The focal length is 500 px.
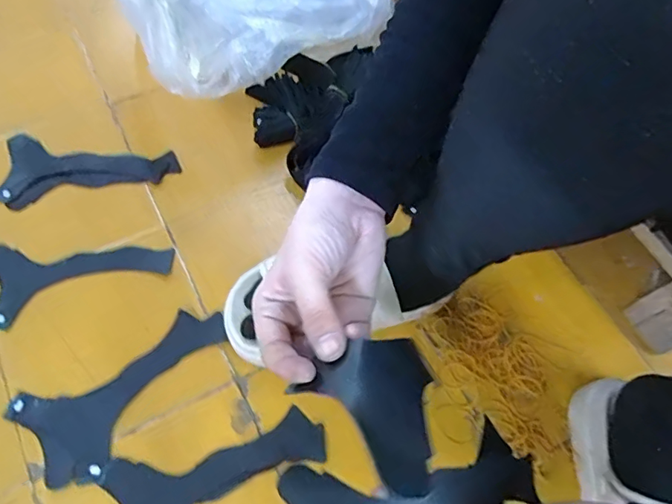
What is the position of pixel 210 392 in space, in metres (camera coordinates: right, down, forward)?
(-0.125, 0.139, 0.490)

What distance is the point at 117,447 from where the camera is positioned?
45.2 centimetres

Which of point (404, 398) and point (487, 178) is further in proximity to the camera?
point (487, 178)

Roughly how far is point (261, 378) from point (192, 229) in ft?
0.611

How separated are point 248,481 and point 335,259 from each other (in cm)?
26.9

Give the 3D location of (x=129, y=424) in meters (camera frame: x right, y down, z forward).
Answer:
(-0.195, 0.162, 0.464)

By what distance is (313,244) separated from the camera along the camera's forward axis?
290mm

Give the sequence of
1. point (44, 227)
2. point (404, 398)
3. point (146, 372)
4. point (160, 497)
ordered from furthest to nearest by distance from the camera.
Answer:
point (44, 227) → point (146, 372) → point (160, 497) → point (404, 398)

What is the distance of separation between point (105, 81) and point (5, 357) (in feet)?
1.219

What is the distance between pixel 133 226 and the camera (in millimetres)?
557

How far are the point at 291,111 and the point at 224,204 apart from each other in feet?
0.475

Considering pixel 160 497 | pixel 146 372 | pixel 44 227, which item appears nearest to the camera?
pixel 160 497

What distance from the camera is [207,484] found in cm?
44.8

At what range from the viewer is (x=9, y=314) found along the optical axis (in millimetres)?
492

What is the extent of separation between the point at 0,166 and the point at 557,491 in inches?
27.33

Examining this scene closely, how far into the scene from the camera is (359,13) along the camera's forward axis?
0.599 m

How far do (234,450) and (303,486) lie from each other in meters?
0.195

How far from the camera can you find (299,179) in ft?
2.007

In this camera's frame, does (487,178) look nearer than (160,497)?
Yes

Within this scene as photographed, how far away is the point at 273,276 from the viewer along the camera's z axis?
0.986 feet

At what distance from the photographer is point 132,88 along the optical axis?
2.116 feet

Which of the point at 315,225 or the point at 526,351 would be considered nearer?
the point at 315,225

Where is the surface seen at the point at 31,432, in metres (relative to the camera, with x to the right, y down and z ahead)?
(-0.282, 0.167, 0.449)
